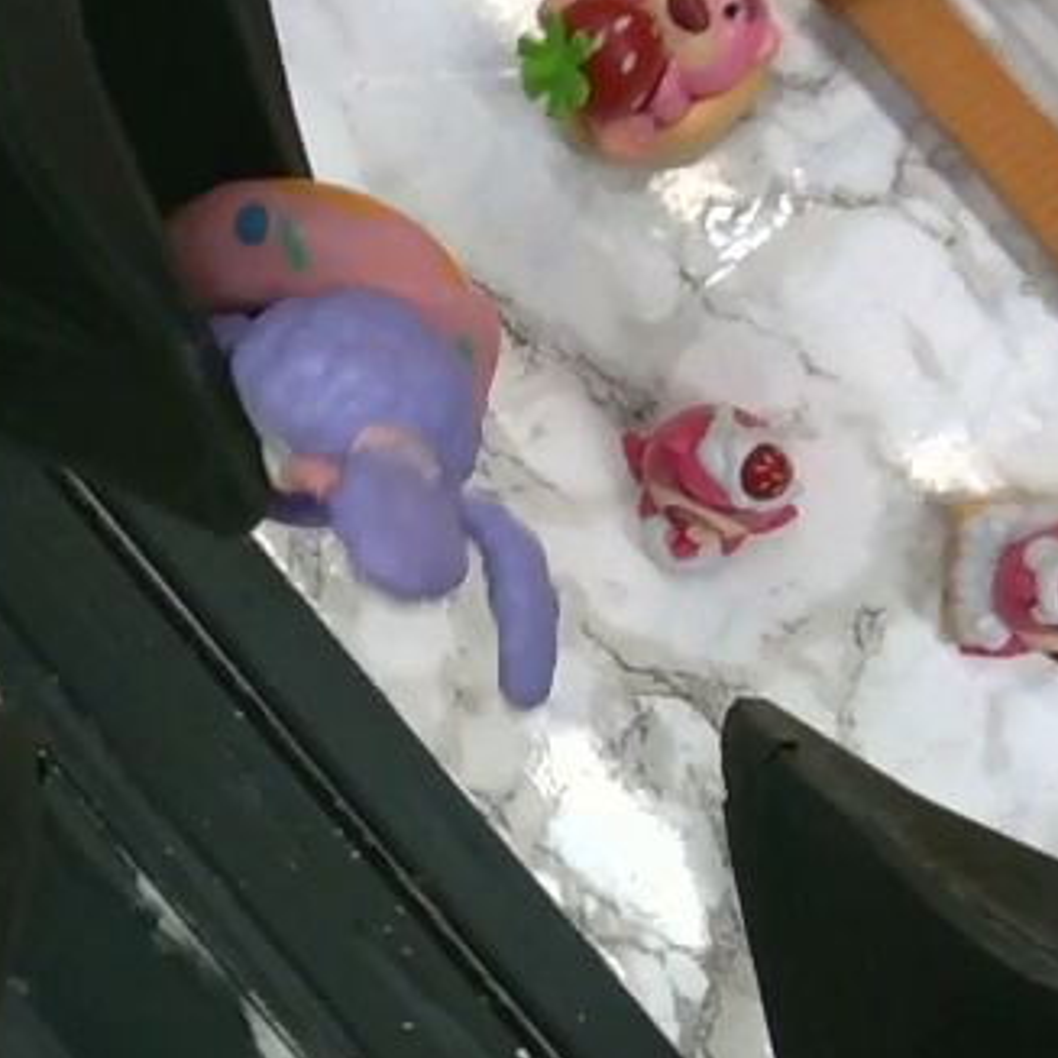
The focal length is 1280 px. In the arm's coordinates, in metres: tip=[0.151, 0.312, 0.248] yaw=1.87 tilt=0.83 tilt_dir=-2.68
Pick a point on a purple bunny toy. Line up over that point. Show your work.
Purple bunny toy: pixel (351, 386)
Spot straight below the gripper: (550, 586)
Offset right in the picture ≈ -0.005 m
Offset up in the picture ≈ 0.041 m
Picture right, in the arm's axes = (cos(yaw), sin(yaw)) = (cos(1.87), sin(1.87)) = (-0.295, 0.956)
Picture up, in the arm's axes = (-sin(yaw), cos(yaw)) = (-0.956, -0.295)
Move = offset right · picture right + offset up · picture up = -0.005 · (-0.295, 0.956) + 0.041 · (-0.956, -0.295) = (-0.038, -0.017) m
New position = tip + move = (0.151, 0.312) + (-0.038, -0.017) = (0.113, 0.295) m
Length of the move = √((-0.038)² + (-0.017)²) = 0.042 m
Lined up to begin with (within 0.02 m)? 0.042 ≥ 0.02, so no
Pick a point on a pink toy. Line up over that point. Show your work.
Pink toy: pixel (713, 473)
Spot straight below the gripper: (550, 586)
Offset right in the picture ≈ 0.045 m
Offset up in the picture ≈ 0.031 m
Picture right, in the arm's axes = (cos(yaw), sin(yaw)) = (cos(1.87), sin(1.87)) = (-0.295, 0.956)
Picture up, in the arm's axes = (-sin(yaw), cos(yaw)) = (-0.956, -0.295)
Move = offset right · picture right + offset up · picture up = 0.045 · (-0.295, 0.956) + 0.031 · (-0.956, -0.295) = (-0.043, 0.034) m
New position = tip + move = (0.151, 0.312) + (-0.043, 0.034) = (0.108, 0.346) m
Length of the move = √((-0.043)² + 0.034²) = 0.055 m
Lined up to begin with (within 0.02 m)? 0.055 ≥ 0.02, so no
